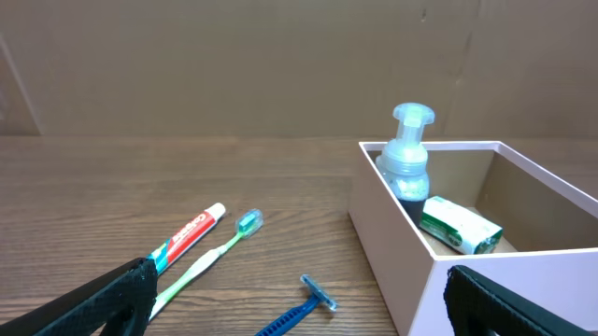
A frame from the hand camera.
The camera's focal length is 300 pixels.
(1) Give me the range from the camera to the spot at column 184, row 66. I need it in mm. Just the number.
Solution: 536
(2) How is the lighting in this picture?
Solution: Fairly even and soft
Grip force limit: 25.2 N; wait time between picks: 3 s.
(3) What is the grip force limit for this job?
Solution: 25.2 N
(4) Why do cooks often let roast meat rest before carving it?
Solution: Resting helps the meat keep more of its juices when it is cut.
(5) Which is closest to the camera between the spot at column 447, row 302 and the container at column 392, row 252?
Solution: spot at column 447, row 302
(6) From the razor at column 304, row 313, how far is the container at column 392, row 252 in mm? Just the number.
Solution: 95
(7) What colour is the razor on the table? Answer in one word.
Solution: Blue
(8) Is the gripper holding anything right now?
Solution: No, the gripper is open and isn't holding anything.
